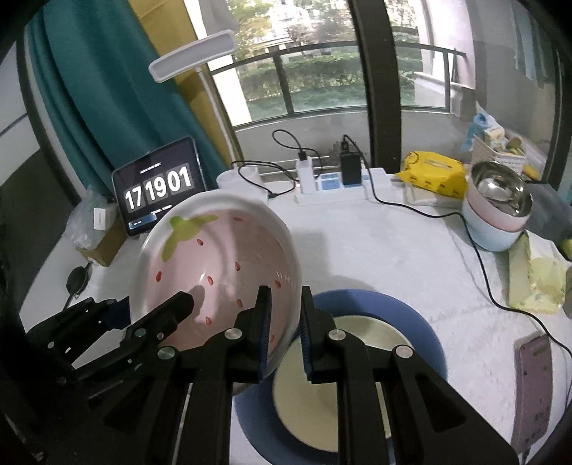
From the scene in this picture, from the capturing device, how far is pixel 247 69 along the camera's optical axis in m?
1.49

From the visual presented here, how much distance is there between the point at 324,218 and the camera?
386 mm

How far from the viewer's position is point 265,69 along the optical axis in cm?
148.3

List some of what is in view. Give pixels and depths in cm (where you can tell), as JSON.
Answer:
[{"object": "blue plate", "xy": [425, 333], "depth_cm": 13.8}, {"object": "pink phone", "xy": [533, 386]}, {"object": "cream plate", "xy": [317, 411]}, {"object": "yellow packet", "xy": [433, 171], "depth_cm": 31.5}]

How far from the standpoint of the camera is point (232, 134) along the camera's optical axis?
0.46 metres

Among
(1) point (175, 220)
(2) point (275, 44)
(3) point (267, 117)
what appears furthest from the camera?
(3) point (267, 117)

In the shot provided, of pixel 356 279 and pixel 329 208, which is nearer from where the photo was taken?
pixel 356 279

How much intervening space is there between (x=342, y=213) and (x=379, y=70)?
0.34m

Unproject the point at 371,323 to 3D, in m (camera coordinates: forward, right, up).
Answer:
(0.162, 0.074, -0.075)

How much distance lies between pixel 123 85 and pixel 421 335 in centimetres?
68.3

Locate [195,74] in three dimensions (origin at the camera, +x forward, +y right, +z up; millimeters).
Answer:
(317, -169, 305)

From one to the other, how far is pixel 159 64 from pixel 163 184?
0.904ft

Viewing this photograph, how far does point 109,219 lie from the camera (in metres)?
0.41

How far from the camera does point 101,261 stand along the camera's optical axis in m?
0.41

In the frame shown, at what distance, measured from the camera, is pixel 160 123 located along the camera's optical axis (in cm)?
41.5

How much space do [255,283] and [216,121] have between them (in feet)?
1.25

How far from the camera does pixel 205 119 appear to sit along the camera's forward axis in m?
0.40

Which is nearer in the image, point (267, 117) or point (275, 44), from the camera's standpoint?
point (275, 44)
